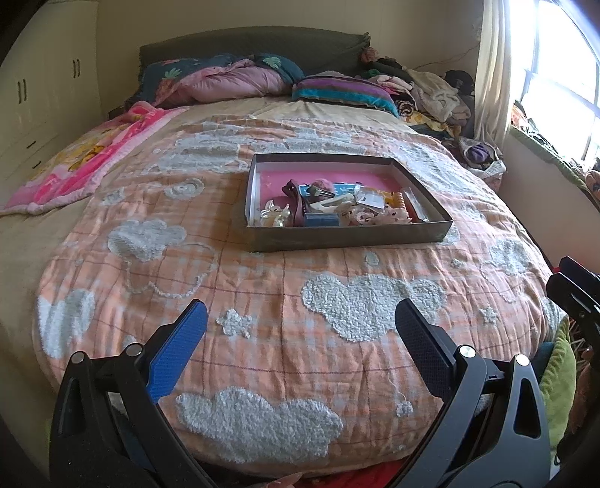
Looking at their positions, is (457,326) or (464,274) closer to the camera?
(457,326)

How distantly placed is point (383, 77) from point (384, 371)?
6.031 ft

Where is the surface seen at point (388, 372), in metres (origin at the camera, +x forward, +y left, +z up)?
(0.185, -0.086, -0.129)

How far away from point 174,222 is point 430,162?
0.671 m

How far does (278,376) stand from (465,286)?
272mm

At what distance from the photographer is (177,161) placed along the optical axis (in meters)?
0.470

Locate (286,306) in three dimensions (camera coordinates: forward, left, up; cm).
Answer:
(23.1, 1.4, -6.9)

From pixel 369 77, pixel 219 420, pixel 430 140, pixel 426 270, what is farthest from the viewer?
pixel 369 77

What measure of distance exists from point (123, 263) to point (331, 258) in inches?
11.02

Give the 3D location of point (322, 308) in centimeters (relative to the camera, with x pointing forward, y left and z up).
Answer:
(23.4, -2.4, -7.2)

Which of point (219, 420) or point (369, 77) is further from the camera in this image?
point (369, 77)

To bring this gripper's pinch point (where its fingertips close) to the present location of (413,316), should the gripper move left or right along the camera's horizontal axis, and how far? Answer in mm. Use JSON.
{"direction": "right", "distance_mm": 51}

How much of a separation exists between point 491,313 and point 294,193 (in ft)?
1.144

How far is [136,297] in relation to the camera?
218mm

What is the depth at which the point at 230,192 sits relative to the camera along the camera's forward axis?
0.374m

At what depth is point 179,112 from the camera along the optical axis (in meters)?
0.938

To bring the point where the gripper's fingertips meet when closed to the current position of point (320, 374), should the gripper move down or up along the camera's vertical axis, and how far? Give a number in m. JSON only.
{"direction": "down", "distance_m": 0.089}

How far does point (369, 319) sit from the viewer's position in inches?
8.97

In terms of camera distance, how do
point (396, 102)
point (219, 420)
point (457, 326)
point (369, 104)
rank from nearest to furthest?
point (219, 420) → point (457, 326) → point (369, 104) → point (396, 102)

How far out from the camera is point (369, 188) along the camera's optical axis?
1.252ft

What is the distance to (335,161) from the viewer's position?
450 millimetres

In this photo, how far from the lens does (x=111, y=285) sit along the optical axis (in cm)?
22.0

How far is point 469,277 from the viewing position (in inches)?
10.66

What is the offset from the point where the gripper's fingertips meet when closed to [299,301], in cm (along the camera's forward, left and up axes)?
(10.6, 0.0, -3.0)

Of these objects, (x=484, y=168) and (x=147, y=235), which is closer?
(x=147, y=235)

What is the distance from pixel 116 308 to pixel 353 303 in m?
0.281

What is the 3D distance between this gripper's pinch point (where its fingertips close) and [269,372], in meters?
0.104
